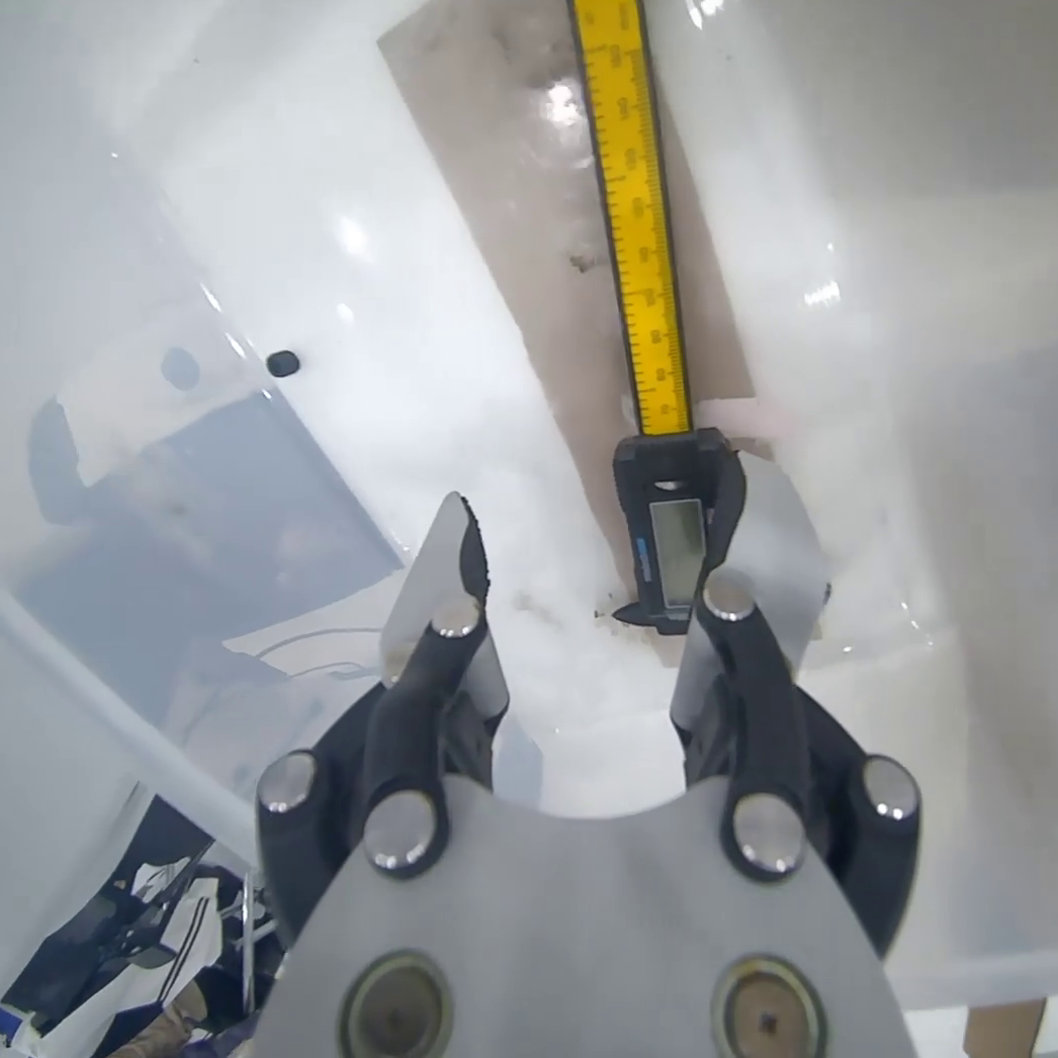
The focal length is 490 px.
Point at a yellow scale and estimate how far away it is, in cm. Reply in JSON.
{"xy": [607, 17], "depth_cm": 9.2}
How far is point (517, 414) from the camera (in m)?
0.151
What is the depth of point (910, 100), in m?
0.100
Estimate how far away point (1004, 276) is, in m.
0.114
